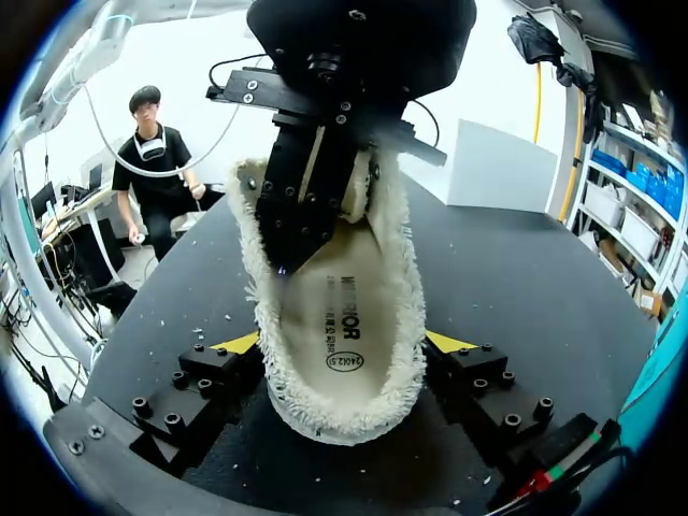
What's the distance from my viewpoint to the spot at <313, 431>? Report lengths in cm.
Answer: 6.3
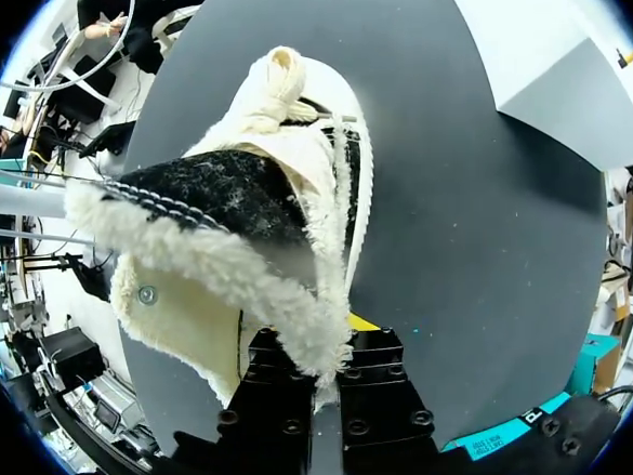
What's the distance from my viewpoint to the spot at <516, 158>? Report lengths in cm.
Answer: 14.3
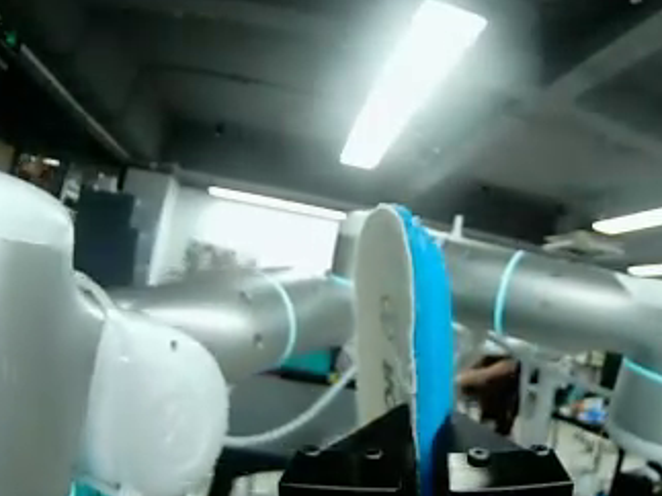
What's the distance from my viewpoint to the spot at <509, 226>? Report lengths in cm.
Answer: 478.7
